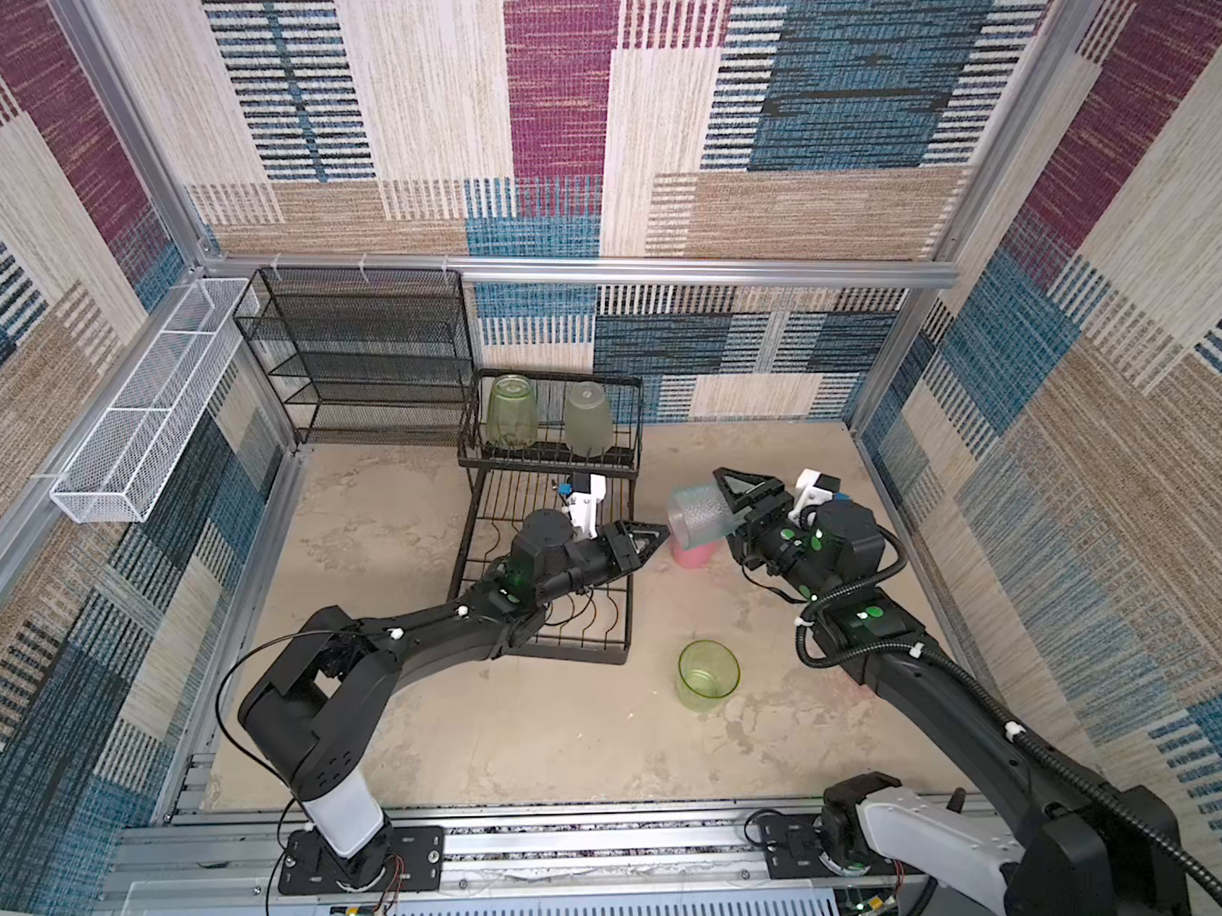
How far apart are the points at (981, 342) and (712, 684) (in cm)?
66.9
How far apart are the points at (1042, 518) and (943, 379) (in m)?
0.301
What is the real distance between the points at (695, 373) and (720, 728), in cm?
66.3
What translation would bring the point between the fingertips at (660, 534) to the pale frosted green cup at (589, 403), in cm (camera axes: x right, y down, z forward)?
-9.4, -18.5, 5.2
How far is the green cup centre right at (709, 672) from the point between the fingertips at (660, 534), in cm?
25.1
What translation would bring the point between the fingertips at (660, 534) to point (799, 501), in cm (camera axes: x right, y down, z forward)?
15.4, -4.7, -8.3
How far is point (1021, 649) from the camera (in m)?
0.850
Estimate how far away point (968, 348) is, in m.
0.941
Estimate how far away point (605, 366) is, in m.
1.165
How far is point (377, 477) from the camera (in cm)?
116.6
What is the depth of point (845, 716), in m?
0.865
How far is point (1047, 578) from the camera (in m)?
0.797
